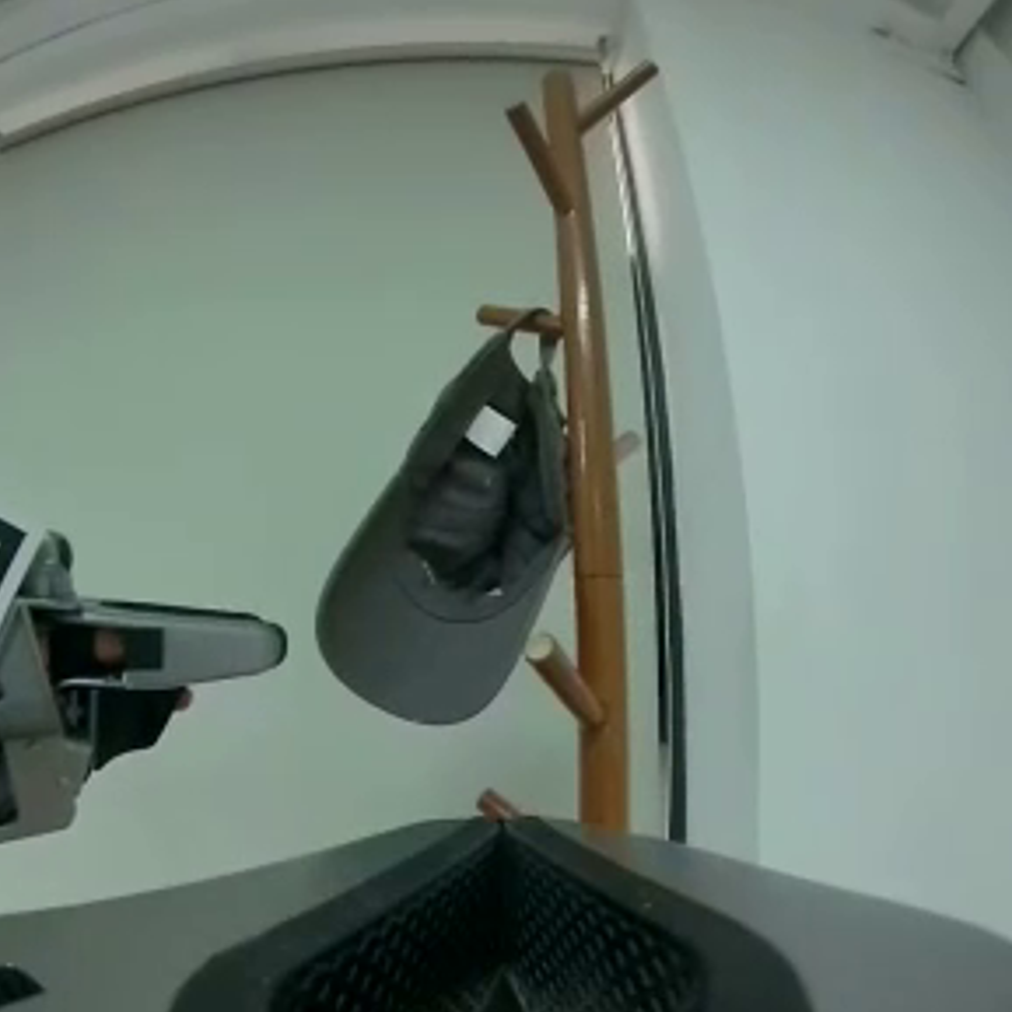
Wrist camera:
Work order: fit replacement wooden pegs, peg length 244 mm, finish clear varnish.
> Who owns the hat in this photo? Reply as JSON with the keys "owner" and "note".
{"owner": null, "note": "The photo doesn't show who owns the hat, so I can't tell."}
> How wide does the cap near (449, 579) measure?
Around 5 inches
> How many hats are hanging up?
There is one hat hanging up.
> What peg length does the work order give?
244 mm
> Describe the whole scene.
A dark grey cap hangs from a peg on a wooden coat stand in front of a pale green wall. Part of a mechanical gripper reaches in from the left, and a dark gripper with textured inner surfaces fills the bottom edge. A plain pale wall is on the right.
